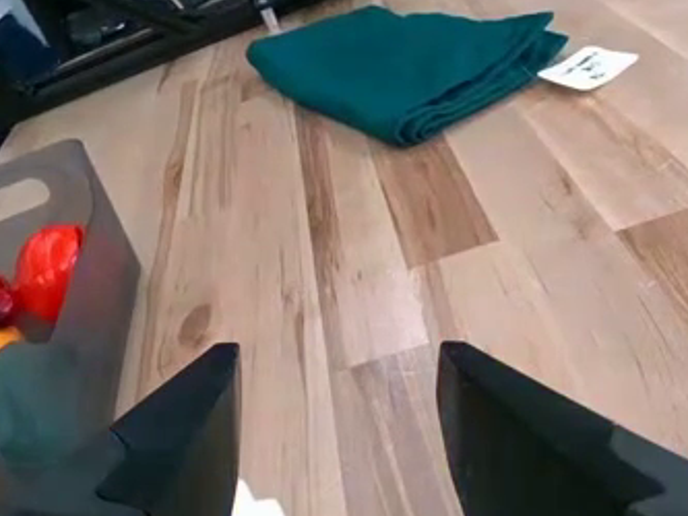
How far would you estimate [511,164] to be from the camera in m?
0.36

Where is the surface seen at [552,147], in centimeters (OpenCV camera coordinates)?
(10.7, -5.8, 35.8)

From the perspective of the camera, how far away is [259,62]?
0.55m

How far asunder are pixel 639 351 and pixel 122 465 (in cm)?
22.2

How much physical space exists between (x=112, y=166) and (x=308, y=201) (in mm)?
221

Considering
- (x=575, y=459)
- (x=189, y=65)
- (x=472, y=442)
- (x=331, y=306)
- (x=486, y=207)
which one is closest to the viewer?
(x=575, y=459)

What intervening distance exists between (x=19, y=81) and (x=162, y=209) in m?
0.39

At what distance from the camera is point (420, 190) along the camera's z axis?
0.37 meters

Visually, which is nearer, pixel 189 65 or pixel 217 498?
pixel 217 498

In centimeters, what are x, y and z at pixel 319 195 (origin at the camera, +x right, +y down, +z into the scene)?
(-1.6, -3.7, 39.6)

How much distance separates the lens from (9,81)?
701 millimetres

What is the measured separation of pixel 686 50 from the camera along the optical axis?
387 millimetres

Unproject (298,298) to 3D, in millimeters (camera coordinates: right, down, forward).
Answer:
(-23, 20, 329)

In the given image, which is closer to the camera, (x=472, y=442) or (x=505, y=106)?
(x=472, y=442)

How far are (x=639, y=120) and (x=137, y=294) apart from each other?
0.28m

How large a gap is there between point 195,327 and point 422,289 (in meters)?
0.12

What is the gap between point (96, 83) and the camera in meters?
0.71

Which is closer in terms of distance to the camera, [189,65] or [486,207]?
[486,207]

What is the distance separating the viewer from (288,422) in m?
0.27

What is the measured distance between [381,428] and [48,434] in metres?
0.13

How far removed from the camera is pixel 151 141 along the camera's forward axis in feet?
1.80

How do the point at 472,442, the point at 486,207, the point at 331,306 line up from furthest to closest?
the point at 486,207
the point at 331,306
the point at 472,442

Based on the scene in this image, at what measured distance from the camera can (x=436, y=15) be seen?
0.51 metres
